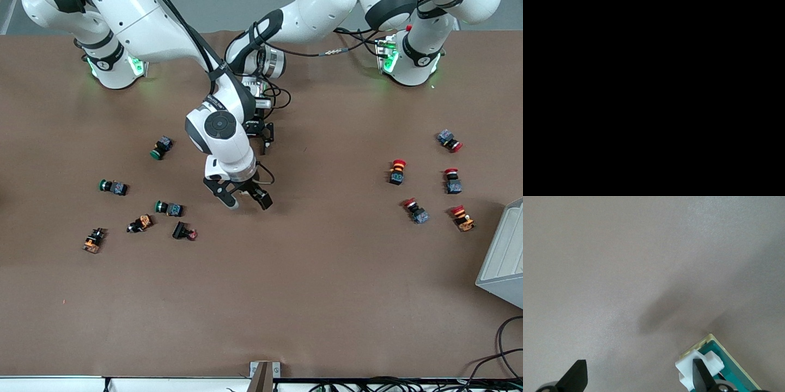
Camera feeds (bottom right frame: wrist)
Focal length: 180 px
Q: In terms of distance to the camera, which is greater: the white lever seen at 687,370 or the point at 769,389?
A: The point at 769,389.
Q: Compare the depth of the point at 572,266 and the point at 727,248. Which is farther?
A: The point at 572,266.
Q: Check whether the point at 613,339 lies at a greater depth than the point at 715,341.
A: Yep.
